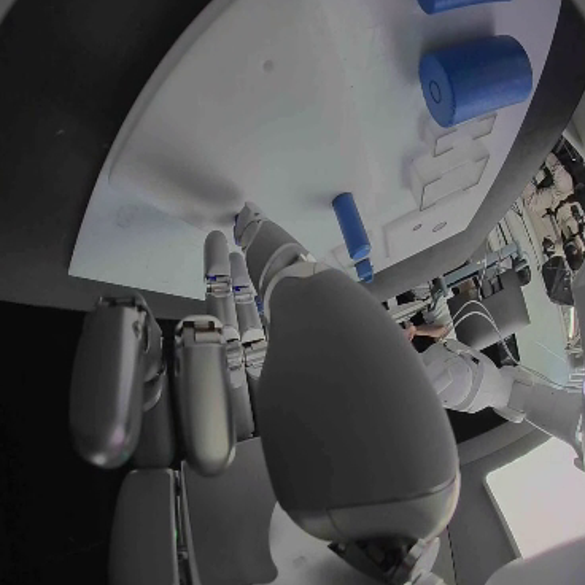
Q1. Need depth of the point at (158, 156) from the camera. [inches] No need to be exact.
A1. The camera is 3 in from the point at (158, 156).

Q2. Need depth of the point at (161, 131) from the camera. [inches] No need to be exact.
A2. The camera is 3 in from the point at (161, 131).

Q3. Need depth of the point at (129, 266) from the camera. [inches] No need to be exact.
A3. The camera is 6 in from the point at (129, 266).

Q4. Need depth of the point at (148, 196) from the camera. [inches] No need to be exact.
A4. The camera is 4 in from the point at (148, 196).

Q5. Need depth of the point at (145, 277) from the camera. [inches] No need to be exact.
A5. The camera is 7 in from the point at (145, 277).

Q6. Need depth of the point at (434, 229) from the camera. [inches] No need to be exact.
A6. The camera is 10 in from the point at (434, 229).

